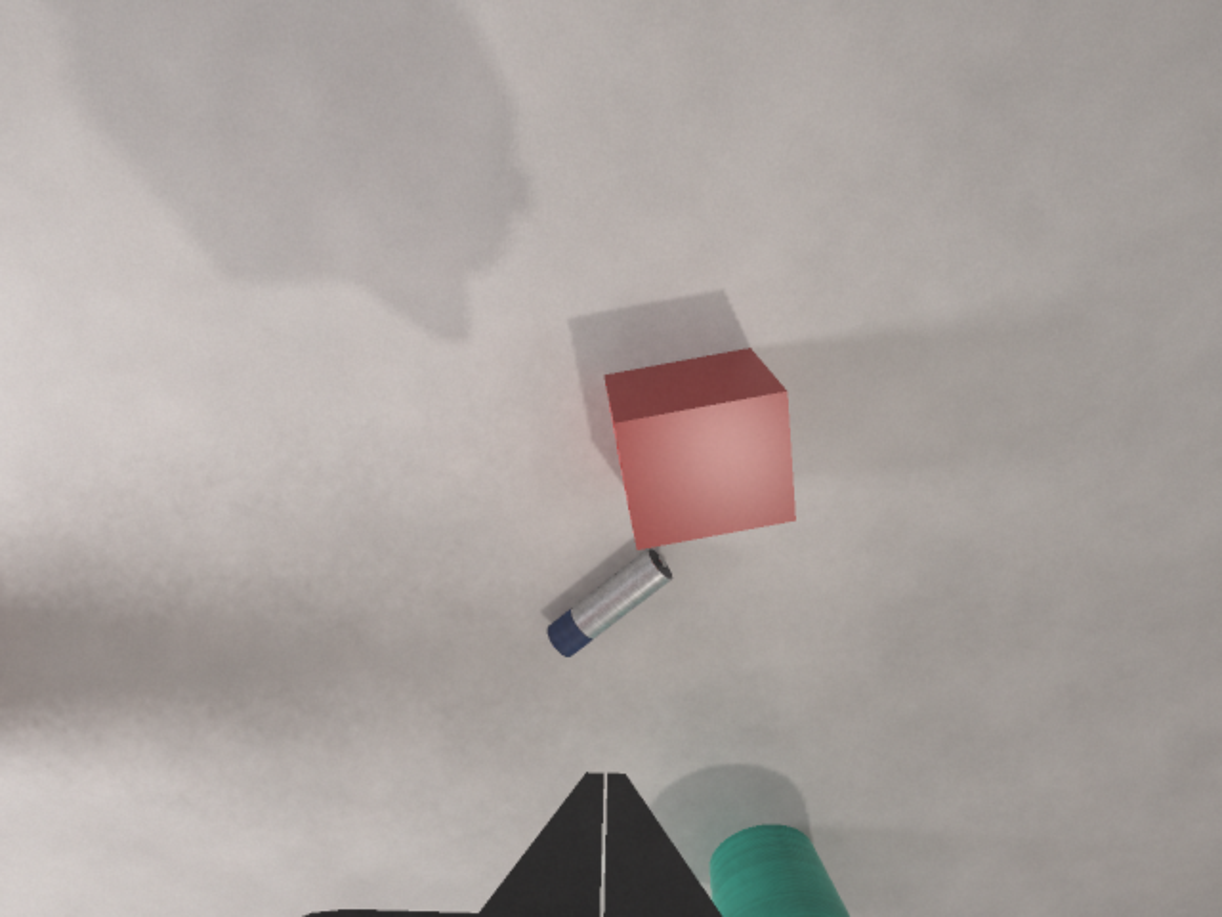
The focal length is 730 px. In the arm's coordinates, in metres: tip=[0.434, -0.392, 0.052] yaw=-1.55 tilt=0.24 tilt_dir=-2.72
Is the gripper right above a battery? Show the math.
Battery: at (610, 602)
Going straight down, the gripper lands at: (580, 490)
Offset right in the image ~ 0.011 m
Offset up in the image ~ -0.039 m
Image right, in the arm's axes = (cos(yaw), sin(yaw)) = (cos(-1.55), sin(-1.55)) = (0.021, -1.000)
Image up, in the arm's axes = (-sin(yaw), cos(yaw)) = (1.000, 0.021)
Move = offset right * image right + offset up * image up = 0.011 * (0.021, -1.000) + (-0.039) * (1.000, 0.021) = (-0.039, -0.012) m
Goal = tip + move = (0.434, -0.392) + (-0.039, -0.012) = (0.395, -0.404) m
Length of the move = sqrt((-0.039)**2 + (-0.012)**2) = 0.041 m
Lined up (within 0.02 m)? 0.041 >= 0.02, so no
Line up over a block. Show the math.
Block: at (703, 447)
Going straight down, the gripper lands at: (580, 490)
Offset right in the image ~ 0.034 m
Offset up in the image ~ 0.034 m
Image right, in the arm's axes = (cos(yaw), sin(yaw)) = (cos(-1.55), sin(-1.55)) = (0.021, -1.000)
Image up, in the arm's axes = (-sin(yaw), cos(yaw)) = (1.000, 0.021)
Move = offset right * image right + offset up * image up = 0.034 * (0.021, -1.000) + 0.034 * (1.000, 0.021) = (0.035, -0.033) m
Goal = tip + move = (0.434, -0.392) + (0.035, -0.033) = (0.469, -0.425) m
Length of the move = sqrt(0.035**2 + (-0.033)**2) = 0.048 m
Lined up before the move (within 0.02 m)? 0.048 >= 0.02, so no
